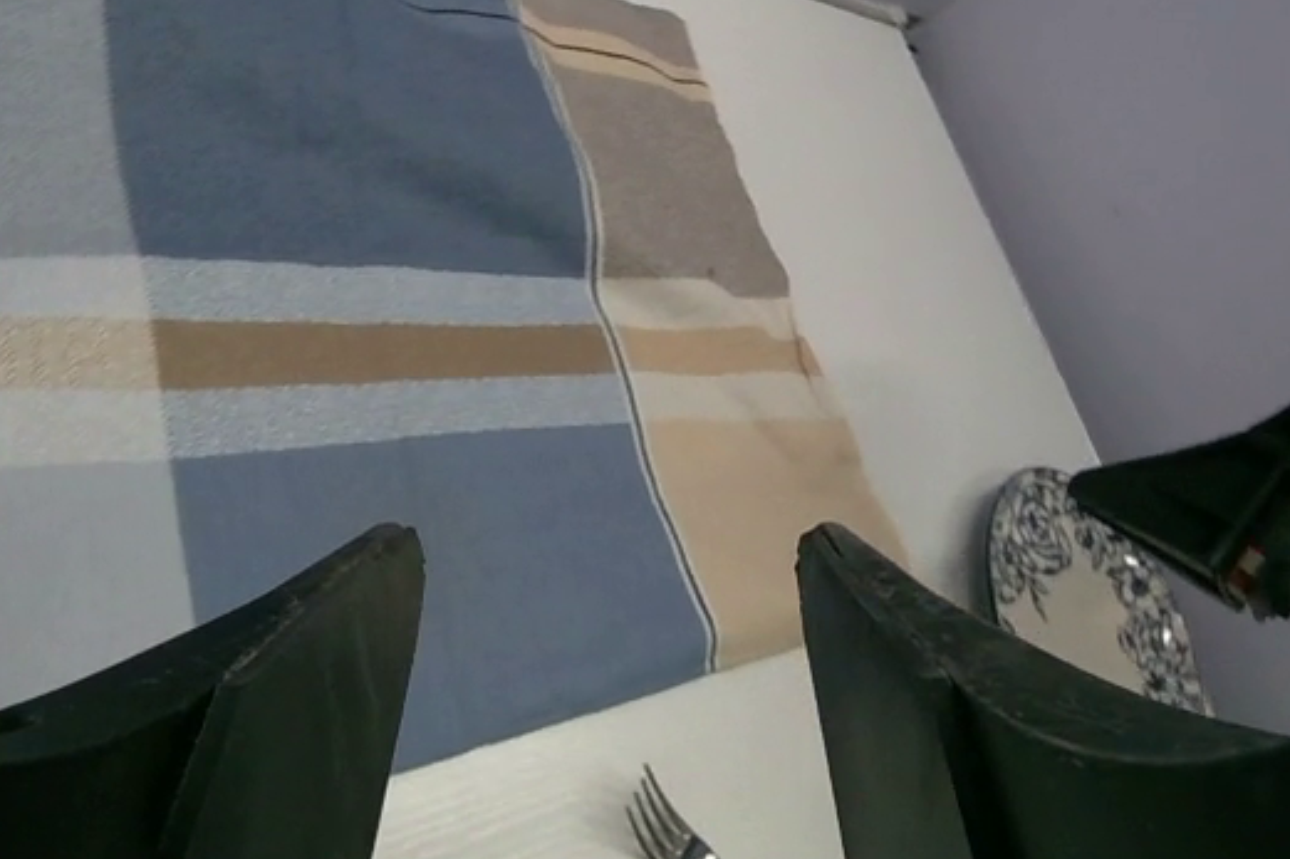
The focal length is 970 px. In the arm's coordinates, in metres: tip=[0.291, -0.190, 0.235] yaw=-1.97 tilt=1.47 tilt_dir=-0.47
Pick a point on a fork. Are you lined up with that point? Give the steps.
Fork: at (677, 850)
Going straight down, the gripper lands at: (240, 786)
Gap right in the picture ≈ 0.171 m
Gap up in the picture ≈ -0.004 m
Picture right, in the arm's axes = (cos(yaw), sin(yaw)) = (cos(-1.97), sin(-1.97)) = (-0.389, -0.921)
Picture up, in the arm's axes = (-sin(yaw), cos(yaw)) = (0.921, -0.389)
Move = gap right * picture right + gap up * picture up = 0.171 * (-0.389, -0.921) + (-0.004) * (0.921, -0.389) = (-0.070, -0.156) m
New position = tip + move = (0.291, -0.190) + (-0.070, -0.156) = (0.221, -0.346) m
Distance to move = sqrt((-0.070)^2 + (-0.156)^2) = 0.171 m
Lined up (within 0.02 m)? 0.171 >= 0.02, so no
